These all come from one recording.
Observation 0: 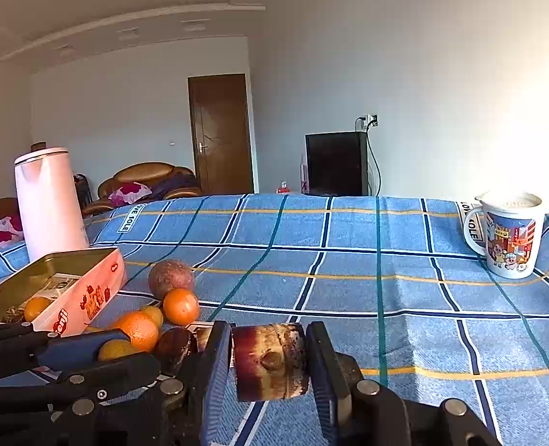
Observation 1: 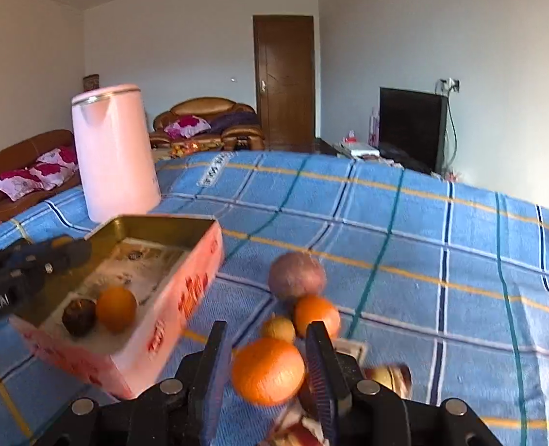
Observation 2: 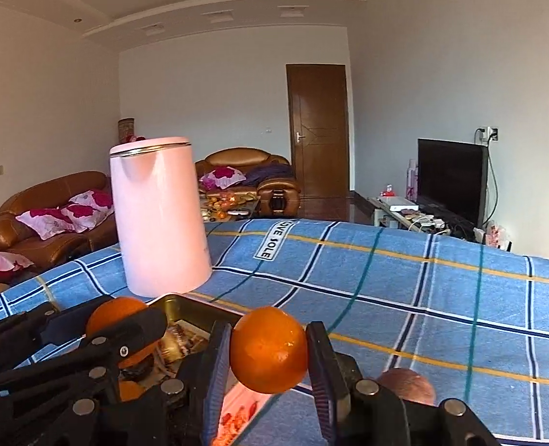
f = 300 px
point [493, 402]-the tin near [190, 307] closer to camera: Point [493, 402].
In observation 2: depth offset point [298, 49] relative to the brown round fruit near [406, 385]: 370.7 cm.
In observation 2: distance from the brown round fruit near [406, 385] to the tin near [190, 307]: 22.6 cm.
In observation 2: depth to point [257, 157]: 391.0 cm.
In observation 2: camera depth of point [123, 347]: 11.6 cm.
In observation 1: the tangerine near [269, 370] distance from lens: 15.7 cm.
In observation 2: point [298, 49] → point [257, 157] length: 180.1 cm.
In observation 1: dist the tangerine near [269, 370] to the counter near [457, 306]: 20.0 cm.
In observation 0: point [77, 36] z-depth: 271.1 cm.
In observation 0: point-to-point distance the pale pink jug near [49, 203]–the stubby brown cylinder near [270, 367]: 53.1 cm.
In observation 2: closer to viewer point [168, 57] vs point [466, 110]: Point [466, 110].
